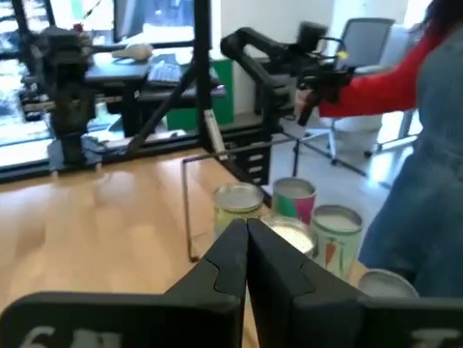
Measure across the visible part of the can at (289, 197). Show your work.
Physical size ~ 5.8 cm
Opposite edges: (273, 193), (314, 203)
Size in the image = sqrt((314 - 273)**2 + (203 - 193)**2) = 42 px
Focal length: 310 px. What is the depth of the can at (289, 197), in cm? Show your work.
Distance = focal length * physical size / size in the image = 310 * 5.8 / 42 = 42.8 cm
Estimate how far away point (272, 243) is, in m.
0.08
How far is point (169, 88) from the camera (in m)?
1.32
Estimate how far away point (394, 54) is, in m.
2.64
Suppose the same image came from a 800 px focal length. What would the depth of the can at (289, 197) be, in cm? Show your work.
Distance = focal length * physical size / size in the image = 800 * 5.8 / 42 = 110.5 cm
